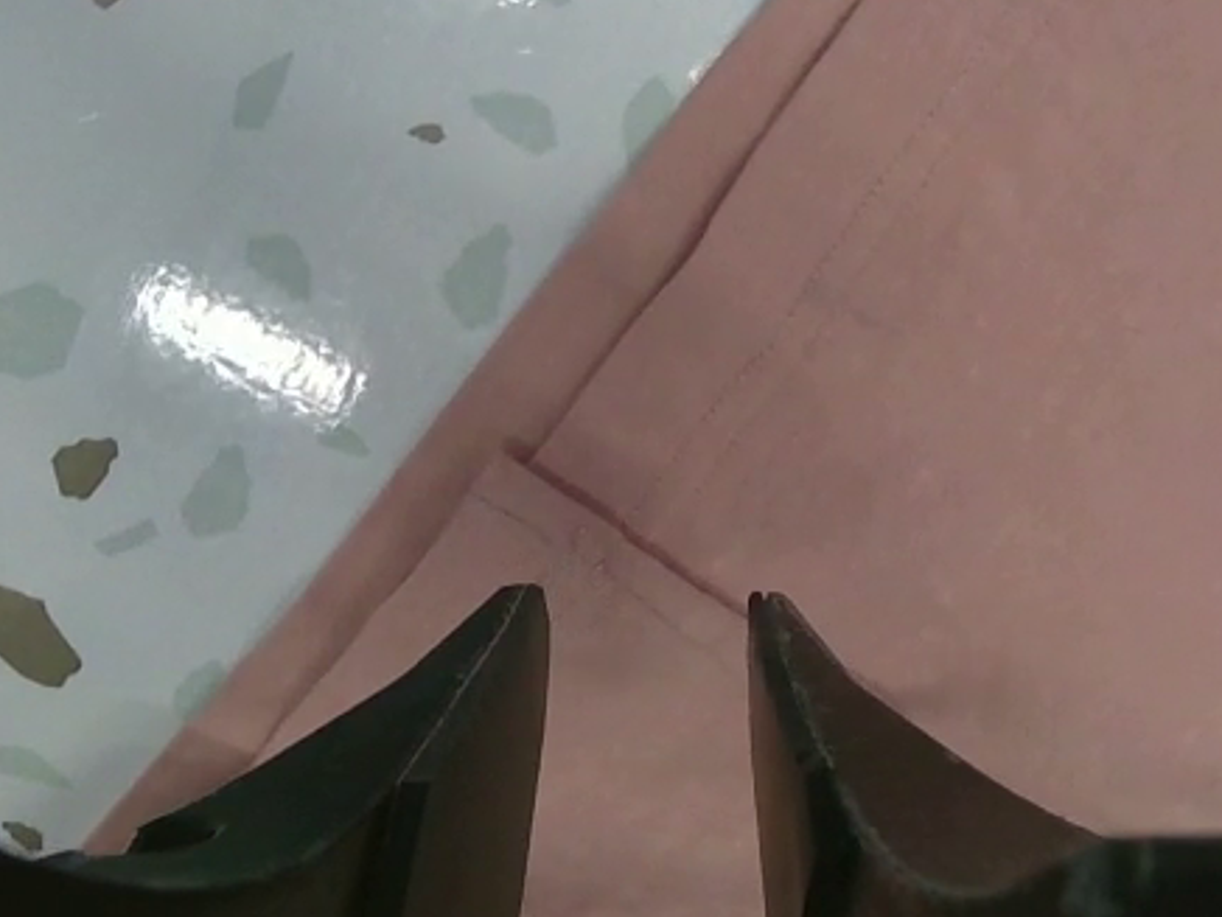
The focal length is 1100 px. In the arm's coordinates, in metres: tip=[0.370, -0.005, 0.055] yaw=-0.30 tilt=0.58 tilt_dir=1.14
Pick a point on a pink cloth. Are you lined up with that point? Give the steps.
Pink cloth: at (1114, 346)
Where the gripper would land: (631, 509)
Gap right in the picture ≈ 0.084 m
Gap up in the picture ≈ 0.028 m
Picture right, in the arm's axes = (cos(yaw), sin(yaw)) = (cos(-0.30), sin(-0.30)) = (0.955, -0.296)
Picture up, in the arm's axes = (-sin(yaw), cos(yaw)) = (0.296, 0.955)
Move = gap right × picture right + gap up × picture up = 0.084 × (0.955, -0.296) + 0.028 × (0.296, 0.955) = (0.089, 0.002) m
New position = tip + move = (0.370, -0.005) + (0.089, 0.002) = (0.459, -0.003) m
Distance to move = √(0.089² + 0.002²) = 0.089 m
Lined up (within 0.02 m)? 0.089 ≥ 0.02, so no
